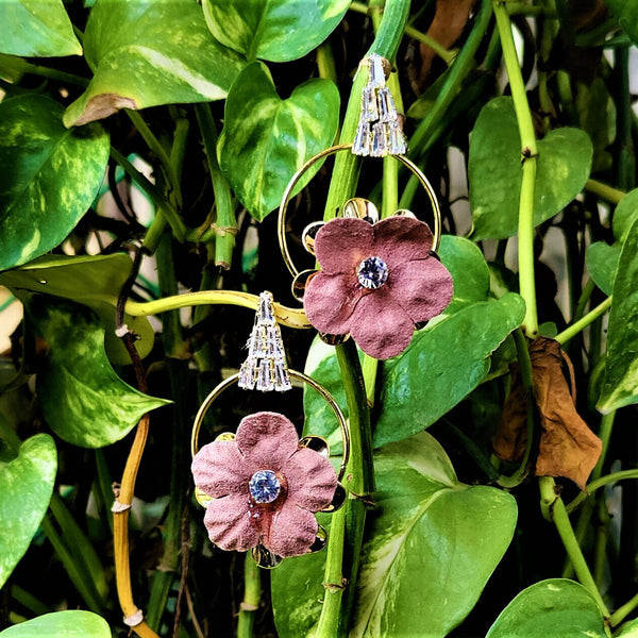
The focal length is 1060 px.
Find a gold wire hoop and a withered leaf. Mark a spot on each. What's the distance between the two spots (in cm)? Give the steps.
Gold wire hoop: pixel (332, 152), depth ≈ 21.1 cm
Withered leaf: pixel (553, 420), depth ≈ 26.3 cm
Difference across the image ≈ 8.0 cm
Depth difference = 26.3 - 21.1 = 5.2 cm
Distance = √(difference across the image² + depth difference²) = √(8.0² + 5.2²) = 9.5 cm
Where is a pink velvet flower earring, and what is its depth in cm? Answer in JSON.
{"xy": [371, 247], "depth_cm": 20.2}
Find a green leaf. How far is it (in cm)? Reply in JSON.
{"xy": [408, 550], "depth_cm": 24.6}
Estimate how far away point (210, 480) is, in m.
0.212
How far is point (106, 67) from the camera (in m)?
0.255
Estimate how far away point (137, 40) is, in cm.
25.5
